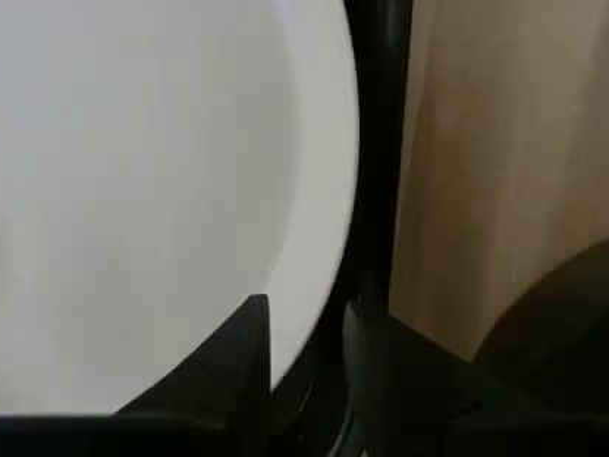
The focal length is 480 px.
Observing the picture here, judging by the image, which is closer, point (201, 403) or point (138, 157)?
point (201, 403)

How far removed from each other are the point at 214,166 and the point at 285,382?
89 millimetres

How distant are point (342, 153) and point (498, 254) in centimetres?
7.3

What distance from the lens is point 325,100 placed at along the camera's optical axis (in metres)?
0.159

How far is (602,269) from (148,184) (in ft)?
0.569

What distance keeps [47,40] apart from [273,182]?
0.343 ft

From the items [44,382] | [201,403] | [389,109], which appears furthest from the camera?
[44,382]

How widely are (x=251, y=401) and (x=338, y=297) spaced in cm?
11.0

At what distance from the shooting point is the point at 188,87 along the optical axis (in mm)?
180

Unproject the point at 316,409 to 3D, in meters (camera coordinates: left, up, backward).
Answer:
(-0.004, -0.071, -0.187)

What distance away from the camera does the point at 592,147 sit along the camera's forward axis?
17.7cm

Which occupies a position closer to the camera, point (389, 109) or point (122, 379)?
point (389, 109)

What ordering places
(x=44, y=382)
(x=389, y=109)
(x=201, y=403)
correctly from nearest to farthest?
(x=201, y=403), (x=389, y=109), (x=44, y=382)

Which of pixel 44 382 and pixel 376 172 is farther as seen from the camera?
pixel 44 382

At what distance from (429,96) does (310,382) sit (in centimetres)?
11.7

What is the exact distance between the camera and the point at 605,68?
0.570ft

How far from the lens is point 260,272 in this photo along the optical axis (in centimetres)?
18.9

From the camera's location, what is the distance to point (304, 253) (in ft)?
0.557

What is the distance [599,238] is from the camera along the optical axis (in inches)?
7.09

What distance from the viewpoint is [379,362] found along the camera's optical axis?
82 mm

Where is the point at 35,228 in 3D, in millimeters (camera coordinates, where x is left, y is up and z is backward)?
(115, 0, -194)

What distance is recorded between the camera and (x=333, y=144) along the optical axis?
0.529 ft

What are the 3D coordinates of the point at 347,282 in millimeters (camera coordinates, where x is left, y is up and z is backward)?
(-15, -20, -178)
